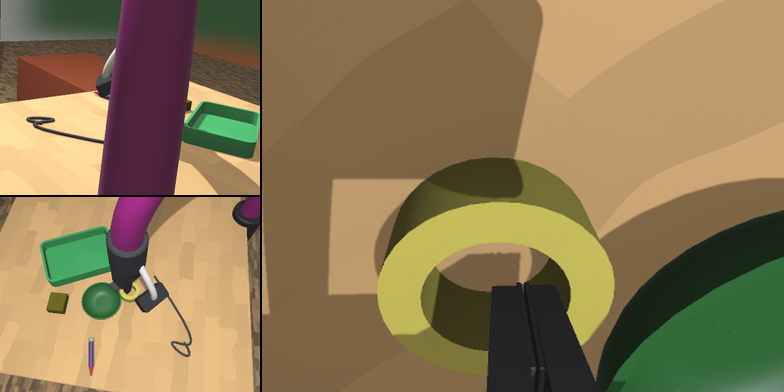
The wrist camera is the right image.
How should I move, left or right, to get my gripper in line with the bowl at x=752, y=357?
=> Right.
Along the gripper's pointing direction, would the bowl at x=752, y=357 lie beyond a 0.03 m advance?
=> No.
